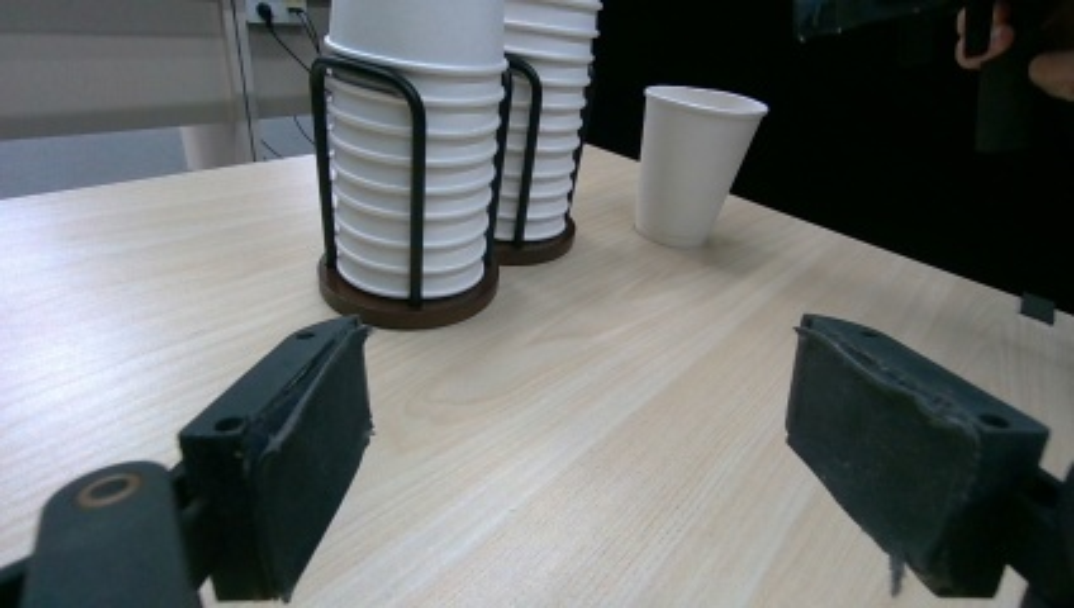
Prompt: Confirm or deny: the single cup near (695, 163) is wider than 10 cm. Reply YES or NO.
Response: NO

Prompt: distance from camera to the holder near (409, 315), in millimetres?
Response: ~290 mm

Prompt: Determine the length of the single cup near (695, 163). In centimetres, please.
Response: ~12.1 cm

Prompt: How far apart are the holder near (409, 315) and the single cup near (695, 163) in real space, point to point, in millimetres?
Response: ~231 mm

